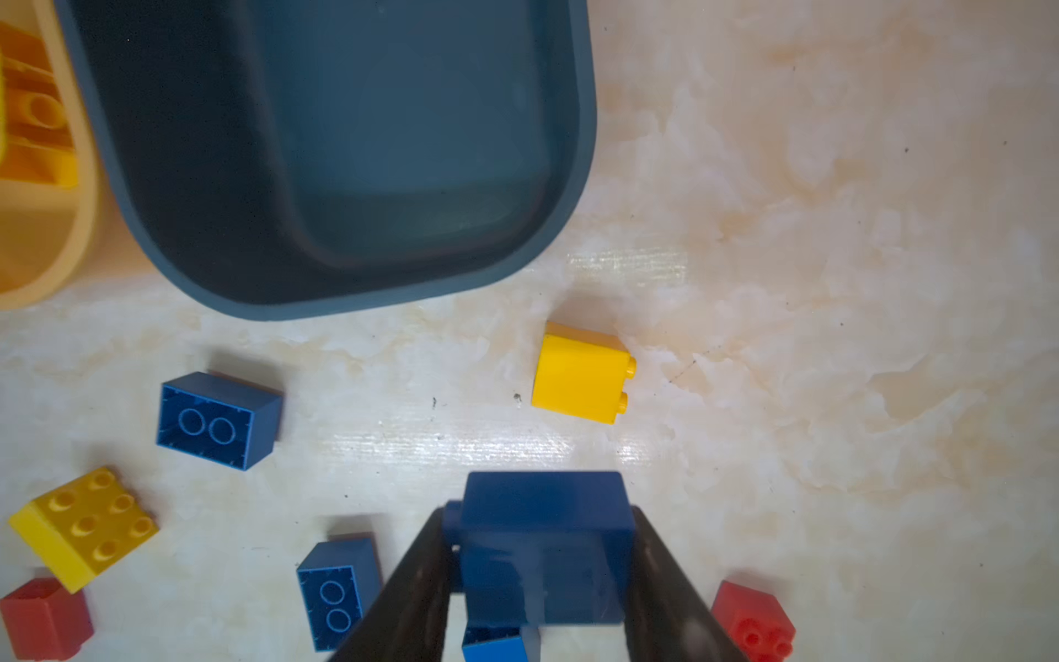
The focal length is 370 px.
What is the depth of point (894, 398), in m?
0.190
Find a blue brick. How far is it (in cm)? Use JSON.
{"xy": [542, 532], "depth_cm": 7.8}
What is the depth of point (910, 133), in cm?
17.1
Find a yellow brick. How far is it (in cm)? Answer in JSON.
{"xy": [586, 364], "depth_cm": 16.2}
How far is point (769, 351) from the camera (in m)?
0.189
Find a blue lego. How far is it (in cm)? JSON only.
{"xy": [218, 417], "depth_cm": 18.9}
